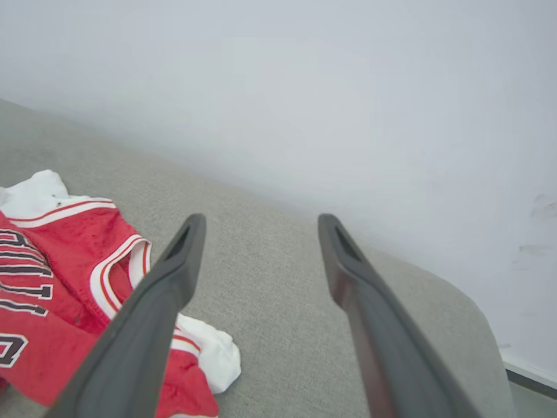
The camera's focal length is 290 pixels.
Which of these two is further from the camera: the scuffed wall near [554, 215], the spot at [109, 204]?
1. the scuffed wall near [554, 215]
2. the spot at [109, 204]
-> 1
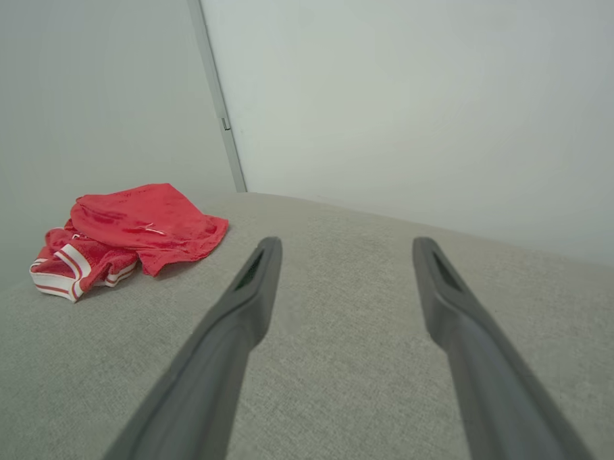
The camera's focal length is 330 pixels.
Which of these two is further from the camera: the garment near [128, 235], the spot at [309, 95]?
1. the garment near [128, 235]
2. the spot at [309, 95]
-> 2
